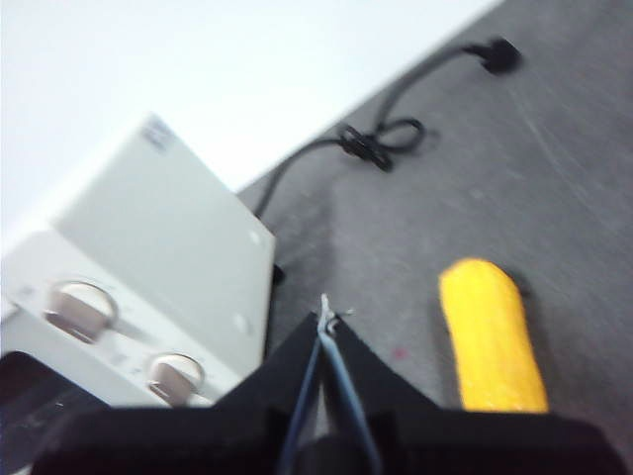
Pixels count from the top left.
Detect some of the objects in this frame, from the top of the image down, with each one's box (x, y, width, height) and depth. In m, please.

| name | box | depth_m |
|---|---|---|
| black power cord | [254, 38, 267, 181] | 0.490 |
| yellow cylindrical object | [439, 258, 109, 155] | 0.216 |

